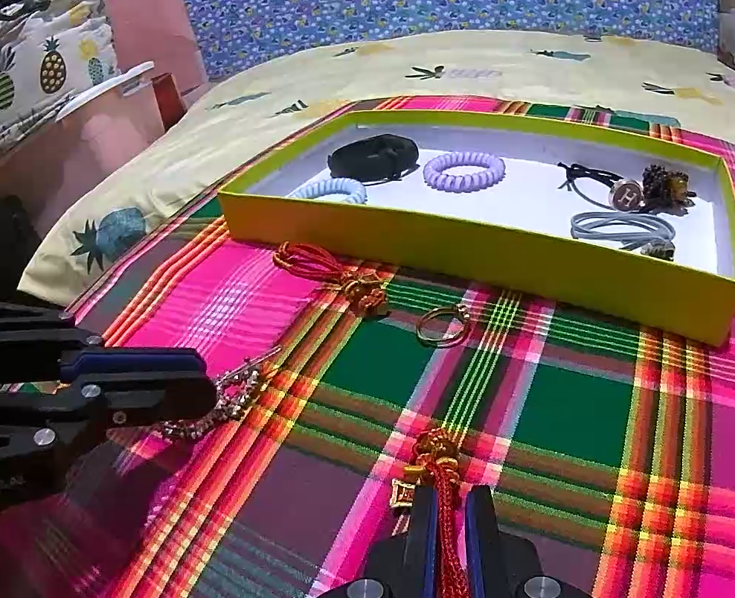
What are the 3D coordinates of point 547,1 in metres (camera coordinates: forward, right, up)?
(1.141, 0.492, 0.969)

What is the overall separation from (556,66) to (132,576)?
1111 millimetres

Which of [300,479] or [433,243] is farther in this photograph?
[433,243]

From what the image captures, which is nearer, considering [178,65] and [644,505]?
[644,505]

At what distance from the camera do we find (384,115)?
1.133 feet

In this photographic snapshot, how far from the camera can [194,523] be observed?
0.136 metres

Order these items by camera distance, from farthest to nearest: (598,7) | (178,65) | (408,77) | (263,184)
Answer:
1. (178,65)
2. (598,7)
3. (408,77)
4. (263,184)

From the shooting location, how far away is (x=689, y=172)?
0.759ft

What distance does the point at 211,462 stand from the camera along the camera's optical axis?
156 millimetres

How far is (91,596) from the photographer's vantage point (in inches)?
4.62

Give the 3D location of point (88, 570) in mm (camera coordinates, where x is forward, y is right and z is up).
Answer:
(126, -111, -91)

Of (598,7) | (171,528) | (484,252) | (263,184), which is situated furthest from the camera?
(598,7)

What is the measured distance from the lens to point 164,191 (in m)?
0.628

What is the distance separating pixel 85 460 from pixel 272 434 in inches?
3.82

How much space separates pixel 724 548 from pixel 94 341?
9.20 inches

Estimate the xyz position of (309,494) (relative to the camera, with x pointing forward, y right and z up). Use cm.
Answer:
(13.8, -2.0, -6.2)

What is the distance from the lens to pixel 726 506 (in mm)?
98

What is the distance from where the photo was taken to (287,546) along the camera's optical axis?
0.409 feet

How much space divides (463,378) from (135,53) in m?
1.693

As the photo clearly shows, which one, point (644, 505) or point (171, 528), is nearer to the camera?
point (644, 505)

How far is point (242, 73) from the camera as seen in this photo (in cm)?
131.6

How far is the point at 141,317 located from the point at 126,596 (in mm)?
160

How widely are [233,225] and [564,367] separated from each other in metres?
0.209
